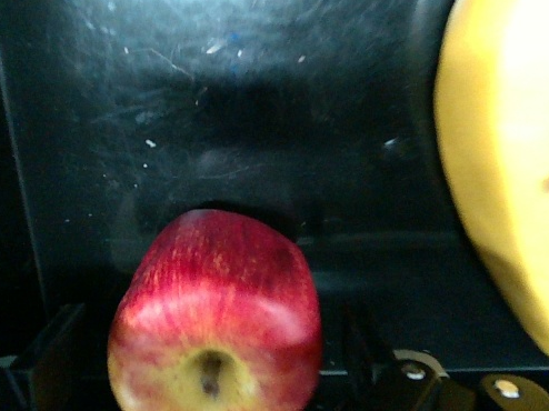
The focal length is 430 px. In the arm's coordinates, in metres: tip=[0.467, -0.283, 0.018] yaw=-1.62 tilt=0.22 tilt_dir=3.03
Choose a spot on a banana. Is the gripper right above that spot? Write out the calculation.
Banana: pixel (518, 157)
Spot straight below the gripper: (217, 312)
Offset right in the image ≈ 0.097 m
Offset up in the image ≈ 0.064 m
Image right, in the arm's axes = (cos(yaw), sin(yaw)) = (cos(-1.62), sin(-1.62)) = (-0.049, -0.999)
Image up, in the arm's axes = (-sin(yaw), cos(yaw)) = (0.999, -0.049)
Move = offset right × image right + offset up × image up = 0.097 × (-0.049, -0.999) + 0.064 × (0.999, -0.049) = (0.059, -0.100) m
Target = tip + move = (0.467, -0.283) + (0.059, -0.100) = (0.526, -0.383) m
Length of the move = √(0.059² + (-0.100)²) = 0.116 m
Lined up (within 0.02 m)? 0.116 ≥ 0.02, so no
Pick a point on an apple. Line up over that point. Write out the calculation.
Apple: pixel (215, 317)
Spot straight below the gripper: (217, 312)
Offset right in the image ≈ 0.004 m
Offset up in the image ≈ 0.028 m
Image right, in the arm's axes = (cos(yaw), sin(yaw)) = (cos(-1.62), sin(-1.62)) = (-0.049, -0.999)
Image up, in the arm's axes = (-sin(yaw), cos(yaw)) = (0.999, -0.049)
Move = offset right × image right + offset up × image up = 0.004 × (-0.049, -0.999) + 0.028 × (0.999, -0.049) = (0.028, -0.005) m
Target = tip + move = (0.467, -0.283) + (0.028, -0.005) = (0.495, -0.288) m
Length of the move = √(0.028² + (-0.005)²) = 0.028 m
Already lined up (within 0.02 m)? 0.028 ≥ 0.02, so no
